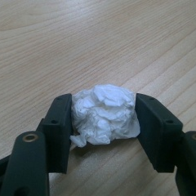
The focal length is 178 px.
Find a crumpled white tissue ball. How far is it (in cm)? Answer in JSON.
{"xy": [104, 114], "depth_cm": 8.3}
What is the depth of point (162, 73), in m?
0.127
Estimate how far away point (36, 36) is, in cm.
14.2
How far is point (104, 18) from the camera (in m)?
0.150
